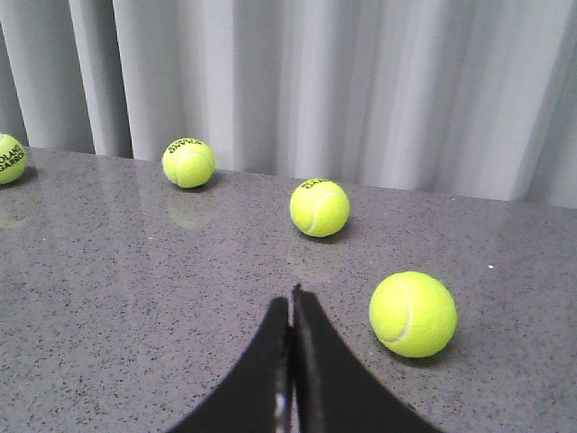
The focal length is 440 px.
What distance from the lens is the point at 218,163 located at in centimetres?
67.6

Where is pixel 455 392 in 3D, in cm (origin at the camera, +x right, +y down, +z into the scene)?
(12.6, 13.8, 33.2)

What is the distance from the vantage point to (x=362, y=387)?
7.3cm

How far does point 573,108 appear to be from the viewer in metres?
0.577

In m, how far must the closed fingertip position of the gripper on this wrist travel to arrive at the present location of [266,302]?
0.299

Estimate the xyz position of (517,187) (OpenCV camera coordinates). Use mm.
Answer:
(318, -26, 612)

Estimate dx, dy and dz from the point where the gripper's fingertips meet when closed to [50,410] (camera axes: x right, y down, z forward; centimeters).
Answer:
(-16.3, 10.8, 18.9)

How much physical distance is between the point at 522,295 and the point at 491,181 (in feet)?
0.756

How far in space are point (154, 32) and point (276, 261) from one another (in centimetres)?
36.8

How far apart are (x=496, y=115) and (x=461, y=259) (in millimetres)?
222

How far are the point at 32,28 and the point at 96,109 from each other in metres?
0.136

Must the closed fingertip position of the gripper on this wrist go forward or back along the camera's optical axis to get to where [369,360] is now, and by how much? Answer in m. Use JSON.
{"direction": "forward", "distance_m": 0.239}

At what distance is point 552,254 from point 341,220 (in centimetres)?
24.0

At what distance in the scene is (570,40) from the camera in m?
0.522

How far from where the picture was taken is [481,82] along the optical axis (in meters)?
0.582

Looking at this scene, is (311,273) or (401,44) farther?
(401,44)

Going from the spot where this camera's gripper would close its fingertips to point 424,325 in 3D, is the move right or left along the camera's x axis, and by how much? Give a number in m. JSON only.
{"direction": "right", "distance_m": 0.099}

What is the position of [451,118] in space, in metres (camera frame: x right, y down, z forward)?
(0.226, -0.120, 0.611)

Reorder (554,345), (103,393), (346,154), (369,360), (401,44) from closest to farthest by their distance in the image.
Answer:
(103,393)
(369,360)
(554,345)
(401,44)
(346,154)

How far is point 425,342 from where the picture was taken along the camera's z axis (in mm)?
331

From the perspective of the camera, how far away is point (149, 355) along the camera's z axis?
350 mm

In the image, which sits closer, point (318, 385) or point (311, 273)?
point (318, 385)

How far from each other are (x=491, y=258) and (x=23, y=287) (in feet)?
1.555

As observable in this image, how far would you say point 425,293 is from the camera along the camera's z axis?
337 millimetres

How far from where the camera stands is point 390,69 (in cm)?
58.6

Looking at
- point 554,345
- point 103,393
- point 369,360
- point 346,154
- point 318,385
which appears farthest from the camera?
point 346,154

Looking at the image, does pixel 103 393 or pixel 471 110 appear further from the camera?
pixel 471 110
